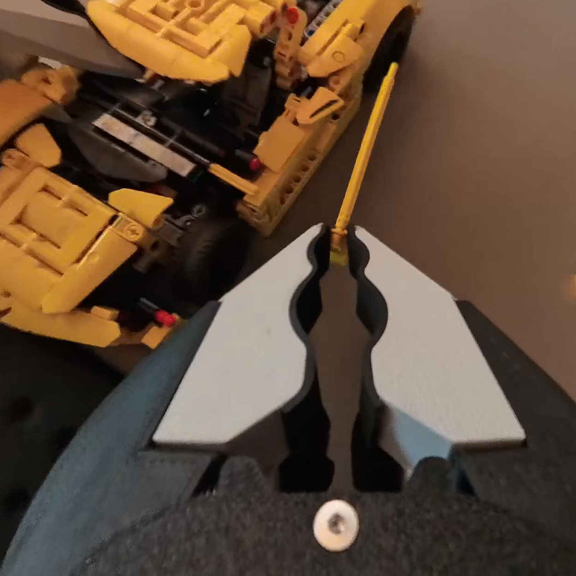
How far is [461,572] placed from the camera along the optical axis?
44 mm

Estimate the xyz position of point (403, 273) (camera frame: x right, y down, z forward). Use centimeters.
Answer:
(3.4, -0.4, 10.2)

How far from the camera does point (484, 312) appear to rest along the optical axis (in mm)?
181

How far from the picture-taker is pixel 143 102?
0.17 meters

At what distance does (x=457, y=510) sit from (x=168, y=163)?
0.16m

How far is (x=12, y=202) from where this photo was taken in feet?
0.55

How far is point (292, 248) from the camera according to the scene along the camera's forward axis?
0.386ft

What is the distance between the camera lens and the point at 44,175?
0.17 metres

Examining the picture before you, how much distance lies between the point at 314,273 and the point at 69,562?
0.07 m

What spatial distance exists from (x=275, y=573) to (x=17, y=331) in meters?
0.18

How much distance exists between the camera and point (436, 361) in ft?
0.25

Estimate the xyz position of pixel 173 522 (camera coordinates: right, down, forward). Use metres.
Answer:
(-0.014, 0.031, 0.055)

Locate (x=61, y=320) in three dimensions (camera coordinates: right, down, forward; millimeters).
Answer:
(-85, 12, 162)

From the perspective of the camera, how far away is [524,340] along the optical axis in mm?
175

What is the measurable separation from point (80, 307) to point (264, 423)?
0.12 meters

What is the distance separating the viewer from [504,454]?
0.192ft
